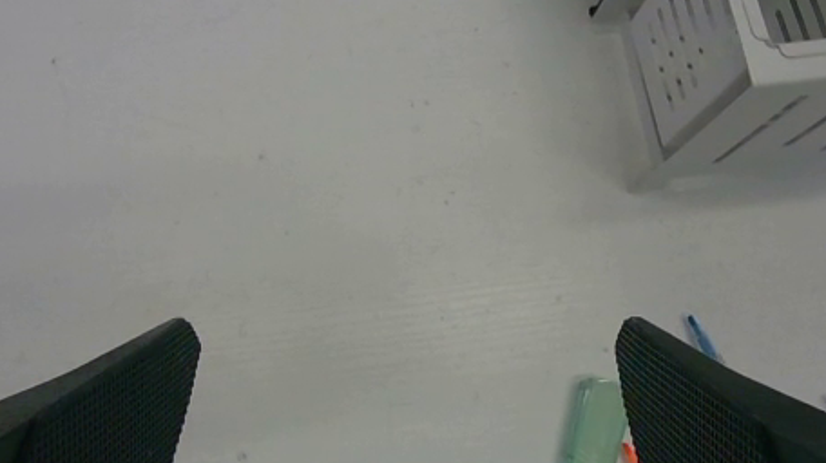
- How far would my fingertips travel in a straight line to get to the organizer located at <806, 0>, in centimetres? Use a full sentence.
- The Euclidean distance from the gripper fingertips to the organizer located at <806, 0> is 32.0 centimetres.
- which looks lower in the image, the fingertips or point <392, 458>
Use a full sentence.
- Point <392, 458> is lower in the image.
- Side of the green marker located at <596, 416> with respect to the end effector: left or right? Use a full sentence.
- Aligning the TCP with the green marker located at <596, 416> requires a shift to the right.
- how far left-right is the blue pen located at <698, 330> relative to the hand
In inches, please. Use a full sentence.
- Laterally, the blue pen located at <698, 330> lies away from the gripper tips by 5.8 inches to the right.
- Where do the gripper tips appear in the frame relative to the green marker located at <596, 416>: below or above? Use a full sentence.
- The gripper tips appear above the green marker located at <596, 416> in the frame.
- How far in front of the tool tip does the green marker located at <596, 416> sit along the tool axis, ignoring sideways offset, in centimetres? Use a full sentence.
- For the fingertips to be even with the green marker located at <596, 416>, the arm must advance 9.0 centimetres.
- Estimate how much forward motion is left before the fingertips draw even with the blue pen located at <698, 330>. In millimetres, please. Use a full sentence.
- The blue pen located at <698, 330> lies ahead of the gripper tips, along the gripper axis, by 137 millimetres.
